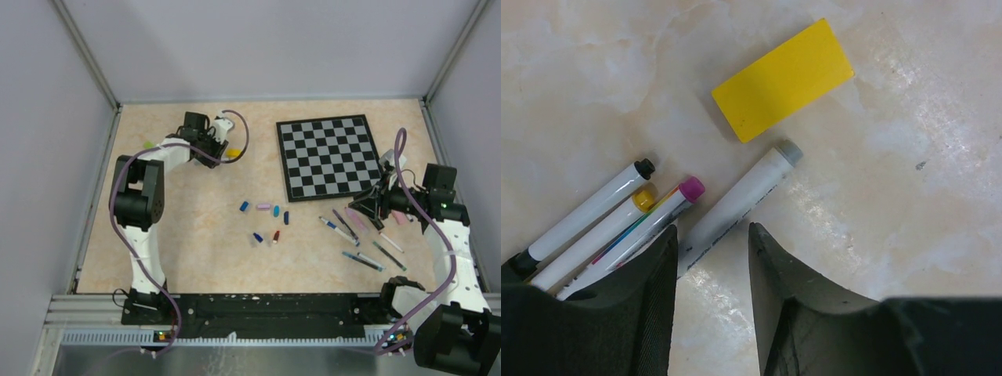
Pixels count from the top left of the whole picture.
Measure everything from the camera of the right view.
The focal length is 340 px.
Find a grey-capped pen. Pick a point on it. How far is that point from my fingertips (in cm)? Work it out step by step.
Where the fingertips would meet: pixel (715, 232), depth: about 14.9 cm
Grey-capped pen: pixel (737, 205), depth: about 14.5 cm
Ahead = object depth - fingertip depth = 14.5 - 14.9 = -0.4 cm
Right of the fingertips: about 1.0 cm
Down from the fingertips: about -1.2 cm
Distance = sqrt(ahead^2 + right^2 + down^2) = sqrt((-0.4)^2 + 1.0^2 + (-1.2)^2) = 1.6 cm
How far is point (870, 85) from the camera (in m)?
0.138
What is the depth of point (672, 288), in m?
0.114
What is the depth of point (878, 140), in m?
0.142
